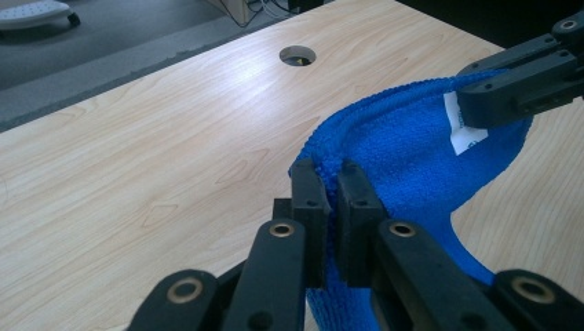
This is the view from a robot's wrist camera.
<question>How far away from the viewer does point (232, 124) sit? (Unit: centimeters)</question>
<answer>approximately 31.6 centimeters</answer>
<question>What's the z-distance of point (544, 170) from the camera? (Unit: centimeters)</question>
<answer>approximately 29.5 centimeters</answer>
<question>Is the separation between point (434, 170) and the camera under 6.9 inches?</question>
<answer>yes</answer>
